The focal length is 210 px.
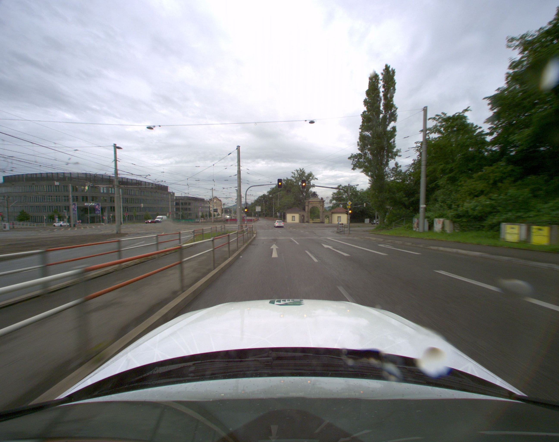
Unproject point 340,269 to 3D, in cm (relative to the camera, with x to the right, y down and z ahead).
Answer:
(187, 161, 690)

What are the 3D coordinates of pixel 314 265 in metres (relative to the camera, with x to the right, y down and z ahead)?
(1.10, 1.59, 7.44)

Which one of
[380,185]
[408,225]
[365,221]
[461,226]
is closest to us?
[461,226]

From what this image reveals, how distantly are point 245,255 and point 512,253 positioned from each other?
11.0 m

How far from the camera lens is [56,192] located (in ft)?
248

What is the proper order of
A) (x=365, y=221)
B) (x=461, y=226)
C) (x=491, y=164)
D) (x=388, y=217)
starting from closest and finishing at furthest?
(x=461, y=226) < (x=491, y=164) < (x=388, y=217) < (x=365, y=221)

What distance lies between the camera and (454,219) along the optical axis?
1575cm

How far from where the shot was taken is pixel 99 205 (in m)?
78.4

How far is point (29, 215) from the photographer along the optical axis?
2958 inches

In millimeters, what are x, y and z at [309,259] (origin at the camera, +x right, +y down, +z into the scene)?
(1069, 1598, 8545)

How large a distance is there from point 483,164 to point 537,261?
16355mm

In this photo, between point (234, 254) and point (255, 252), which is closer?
point (234, 254)

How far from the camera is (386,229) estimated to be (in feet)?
92.3

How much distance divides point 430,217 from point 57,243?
102 ft

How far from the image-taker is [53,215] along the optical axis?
71.7m

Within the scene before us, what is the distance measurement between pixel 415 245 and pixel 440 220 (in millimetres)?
7563

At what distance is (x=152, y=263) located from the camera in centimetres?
772

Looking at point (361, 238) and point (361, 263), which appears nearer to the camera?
point (361, 263)

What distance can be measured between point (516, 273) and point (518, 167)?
16.1 m

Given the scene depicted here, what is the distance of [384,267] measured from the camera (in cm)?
700

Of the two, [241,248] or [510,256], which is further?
[241,248]

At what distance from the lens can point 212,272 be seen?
6.16m

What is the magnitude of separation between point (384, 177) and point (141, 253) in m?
28.0
